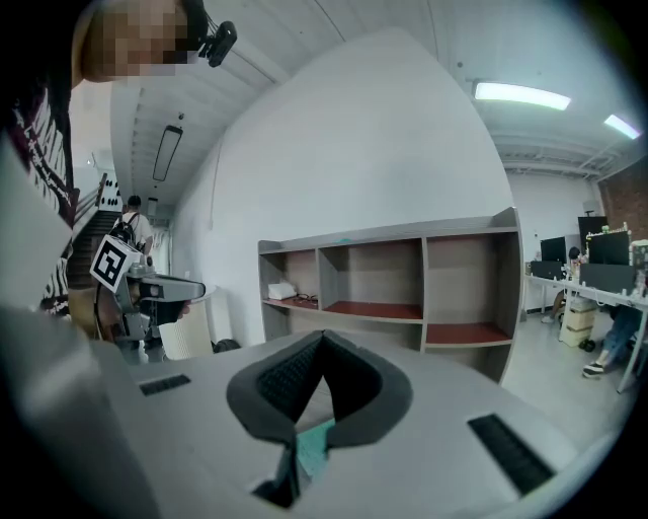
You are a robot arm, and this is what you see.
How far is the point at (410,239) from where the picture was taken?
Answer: The point at (410,239) appears at a camera distance of 36.9 cm.
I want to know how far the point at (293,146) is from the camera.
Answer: Looking through the camera, the point at (293,146) is about 71.7 cm away.
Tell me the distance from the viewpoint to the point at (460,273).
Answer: The point at (460,273) is at a depth of 37.5 cm.
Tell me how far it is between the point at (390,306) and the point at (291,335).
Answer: The actual distance between the point at (390,306) and the point at (291,335) is close to 51.5 cm.
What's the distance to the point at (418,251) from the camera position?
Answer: The range from the camera to the point at (418,251) is 44.3 cm.
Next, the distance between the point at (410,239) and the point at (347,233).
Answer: As the crow flies, the point at (410,239) to the point at (347,233) is 24.4 cm.
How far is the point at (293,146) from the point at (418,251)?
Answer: The vector from the point at (293,146) to the point at (418,251) has a length of 80.1 cm.
